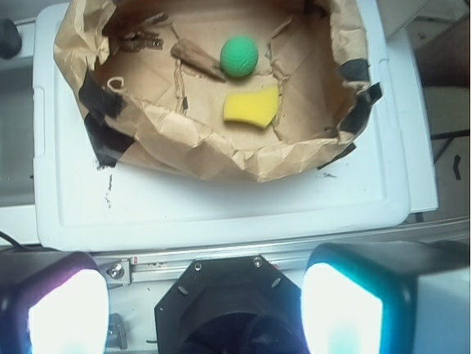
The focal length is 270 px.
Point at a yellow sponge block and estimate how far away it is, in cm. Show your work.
Pixel: (255, 108)
Opposite edges: (224, 107), (277, 107)
Size in pixels = 277 - 224 = 53 px
Actual size ≈ 5.7 cm
Distance from the camera = focal length × actual size / size in pixels = 270 × 5.7 / 53 = 29.0 cm
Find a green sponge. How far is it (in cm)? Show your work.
Pixel: (239, 55)
Opposite edges: (239, 36), (239, 77)
Size in pixels = 77 - 36 = 41 px
Actual size ≈ 4.1 cm
Distance from the camera = focal length × actual size / size in pixels = 270 × 4.1 / 41 = 27.0 cm
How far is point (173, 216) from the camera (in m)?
0.32
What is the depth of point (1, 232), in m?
0.34
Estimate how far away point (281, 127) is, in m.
0.29
